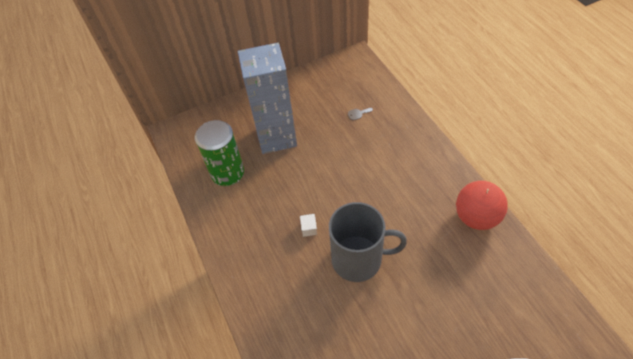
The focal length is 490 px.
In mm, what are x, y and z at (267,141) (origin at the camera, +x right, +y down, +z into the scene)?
(-94, -72, 951)

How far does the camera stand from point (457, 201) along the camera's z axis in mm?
836

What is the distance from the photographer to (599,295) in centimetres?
152.2

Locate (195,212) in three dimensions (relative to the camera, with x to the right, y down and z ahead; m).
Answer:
(-0.225, 0.061, 0.911)

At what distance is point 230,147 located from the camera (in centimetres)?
86.0

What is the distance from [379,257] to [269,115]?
1.059 ft

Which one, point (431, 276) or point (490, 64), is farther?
point (490, 64)

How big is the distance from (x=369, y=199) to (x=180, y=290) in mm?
952

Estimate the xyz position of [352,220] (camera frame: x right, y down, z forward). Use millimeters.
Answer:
(59, 67, 810)

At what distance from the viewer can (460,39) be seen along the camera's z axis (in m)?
2.207

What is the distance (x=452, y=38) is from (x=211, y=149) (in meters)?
1.687

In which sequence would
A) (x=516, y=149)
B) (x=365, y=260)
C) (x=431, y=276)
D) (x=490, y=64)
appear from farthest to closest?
(x=490, y=64)
(x=516, y=149)
(x=431, y=276)
(x=365, y=260)

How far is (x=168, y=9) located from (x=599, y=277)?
4.853ft

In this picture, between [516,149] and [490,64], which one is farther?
[490,64]

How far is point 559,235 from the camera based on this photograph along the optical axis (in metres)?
1.643

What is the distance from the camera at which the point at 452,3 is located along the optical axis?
7.710 ft

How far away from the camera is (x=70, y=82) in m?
2.201

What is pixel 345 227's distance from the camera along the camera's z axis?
2.699 ft

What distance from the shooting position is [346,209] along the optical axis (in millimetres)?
776

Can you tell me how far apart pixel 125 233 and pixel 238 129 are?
942 millimetres

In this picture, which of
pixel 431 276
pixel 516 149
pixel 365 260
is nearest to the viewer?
pixel 365 260

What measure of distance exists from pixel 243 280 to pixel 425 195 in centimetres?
35.8

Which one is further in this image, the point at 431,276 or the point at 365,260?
the point at 431,276
